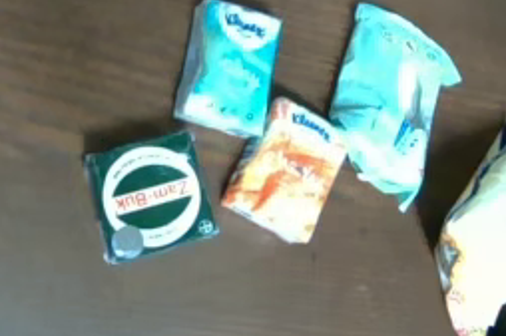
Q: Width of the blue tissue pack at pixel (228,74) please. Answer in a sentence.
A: The estimated width of the blue tissue pack at pixel (228,74) is 5.2 cm.
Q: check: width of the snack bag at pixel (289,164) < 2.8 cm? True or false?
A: false
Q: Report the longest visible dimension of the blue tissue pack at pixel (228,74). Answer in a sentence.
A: The length of the blue tissue pack at pixel (228,74) is about 7.5 cm.
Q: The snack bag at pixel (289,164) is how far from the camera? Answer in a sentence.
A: The distance between the camera and the snack bag at pixel (289,164) comes out to 37.8 cm.
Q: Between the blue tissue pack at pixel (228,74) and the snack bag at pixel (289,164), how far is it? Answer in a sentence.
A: The 3D distance between the snack bag at pixel (289,164) and the blue tissue pack at pixel (228,74) comes to 6.4 cm.
